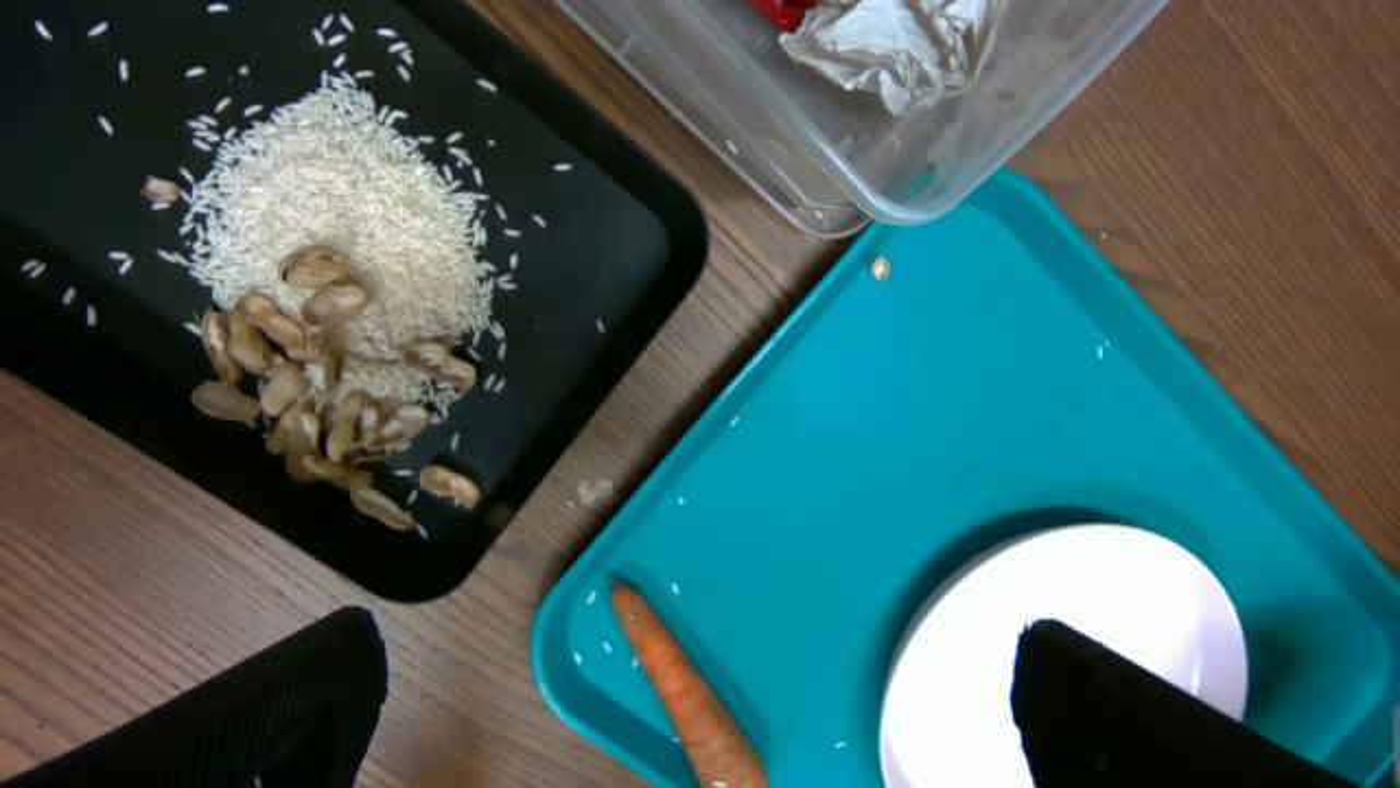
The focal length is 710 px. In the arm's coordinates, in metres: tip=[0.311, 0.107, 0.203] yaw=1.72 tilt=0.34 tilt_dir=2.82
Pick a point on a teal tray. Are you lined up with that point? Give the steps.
Teal tray: at (926, 427)
Spot straight below the gripper: (622, 399)
Error right in the image ≈ 0.135 m
Error up in the image ≈ -0.015 m
Image right, in the arm's axes = (cos(yaw), sin(yaw)) = (cos(1.72), sin(1.72)) = (-0.149, 0.989)
Image up, in the arm's axes = (-sin(yaw), cos(yaw)) = (-0.989, -0.149)
Move = error right × image right + error up × image up = 0.135 × (-0.149, 0.989) + (-0.015) × (-0.989, -0.149) = (-0.005, 0.136) m
Goal = tip + move = (0.311, 0.107) + (-0.005, 0.136) = (0.306, 0.243) m
Distance to move = √((-0.005)² + 0.136²) = 0.136 m
Lined up (within 0.02 m)? 0.136 ≥ 0.02, so no
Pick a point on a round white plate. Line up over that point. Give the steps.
Round white plate: at (1110, 578)
Spot straight below the gripper: (622, 399)
Error right in the image ≈ 0.233 m
Error up in the image ≈ -0.091 m
Image right, in the arm's axes = (cos(yaw), sin(yaw)) = (cos(1.72), sin(1.72)) = (-0.149, 0.989)
Image up, in the arm's axes = (-sin(yaw), cos(yaw)) = (-0.989, -0.149)
Move = error right × image right + error up × image up = 0.233 × (-0.149, 0.989) + (-0.091) × (-0.989, -0.149) = (0.055, 0.244) m
Goal = tip + move = (0.311, 0.107) + (0.055, 0.244) = (0.366, 0.351) m
Distance to move = √(0.055² + 0.244²) = 0.250 m
Lined up to begin with (within 0.02 m)? 0.250 ≥ 0.02, so no
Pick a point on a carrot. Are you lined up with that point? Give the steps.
Carrot: at (652, 644)
Spot straight below the gripper: (622, 399)
Error right in the image ≈ 0.011 m
Error up in the image ≈ -0.103 m
Image right, in the arm's axes = (cos(yaw), sin(yaw)) = (cos(1.72), sin(1.72)) = (-0.149, 0.989)
Image up, in the arm's axes = (-sin(yaw), cos(yaw)) = (-0.989, -0.149)
Move = error right × image right + error up × image up = 0.011 × (-0.149, 0.989) + (-0.103) × (-0.989, -0.149) = (0.100, 0.026) m
Goal = tip + move = (0.311, 0.107) + (0.100, 0.026) = (0.411, 0.133) m
Distance to move = √(0.100² + 0.026²) = 0.103 m
Lined up (within 0.02 m)? 0.103 ≥ 0.02, so no
